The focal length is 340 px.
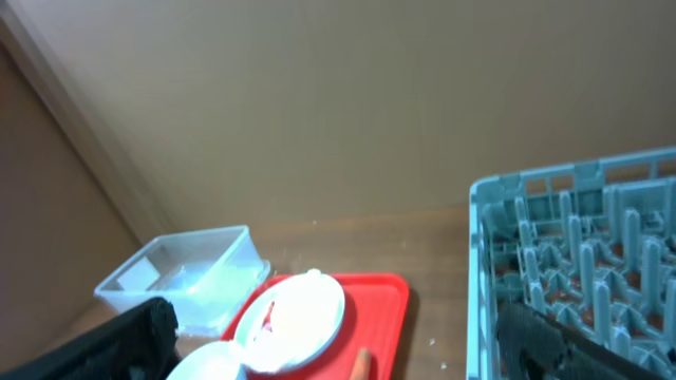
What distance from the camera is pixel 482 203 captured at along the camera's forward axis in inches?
20.24

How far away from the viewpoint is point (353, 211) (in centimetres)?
76.6

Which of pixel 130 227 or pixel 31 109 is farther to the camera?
pixel 130 227

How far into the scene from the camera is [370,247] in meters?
0.647

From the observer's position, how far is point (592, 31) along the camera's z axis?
1.456 feet

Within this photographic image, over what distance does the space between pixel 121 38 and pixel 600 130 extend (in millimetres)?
935

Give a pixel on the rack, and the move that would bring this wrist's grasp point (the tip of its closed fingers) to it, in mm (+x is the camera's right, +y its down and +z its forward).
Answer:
(581, 253), offset (256, 32, 256)

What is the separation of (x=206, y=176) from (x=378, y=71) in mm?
544

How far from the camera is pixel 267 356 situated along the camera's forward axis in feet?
1.632

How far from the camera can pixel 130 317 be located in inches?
3.00

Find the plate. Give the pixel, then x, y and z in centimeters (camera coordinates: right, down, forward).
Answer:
(297, 318), at (-5.9, 20.6, 54.6)

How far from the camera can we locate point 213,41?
2.201 ft

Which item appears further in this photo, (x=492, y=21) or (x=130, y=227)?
(x=130, y=227)

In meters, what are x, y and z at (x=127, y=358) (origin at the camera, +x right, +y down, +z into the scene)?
(-0.045, 0.037, 0.074)

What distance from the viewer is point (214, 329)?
0.595m

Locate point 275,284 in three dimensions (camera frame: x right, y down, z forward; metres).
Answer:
(-0.110, 0.177, 0.638)

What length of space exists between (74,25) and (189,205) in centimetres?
50.8

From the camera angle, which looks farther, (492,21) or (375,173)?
(375,173)

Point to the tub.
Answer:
(191, 276)

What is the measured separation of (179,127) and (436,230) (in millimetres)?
648
